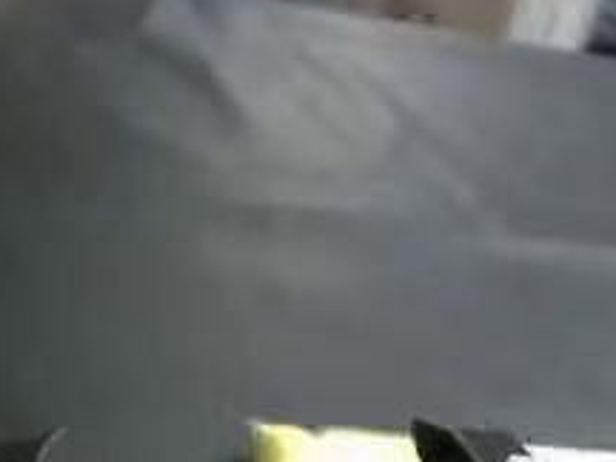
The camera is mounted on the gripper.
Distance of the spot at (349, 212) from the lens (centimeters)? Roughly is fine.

About 39 cm

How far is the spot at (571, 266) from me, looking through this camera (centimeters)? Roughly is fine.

About 40 cm

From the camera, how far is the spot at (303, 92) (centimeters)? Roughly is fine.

About 46 cm

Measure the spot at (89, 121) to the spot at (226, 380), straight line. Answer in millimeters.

About 149 mm

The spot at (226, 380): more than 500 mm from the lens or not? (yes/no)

No

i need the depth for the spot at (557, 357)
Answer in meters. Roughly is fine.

About 0.35 m

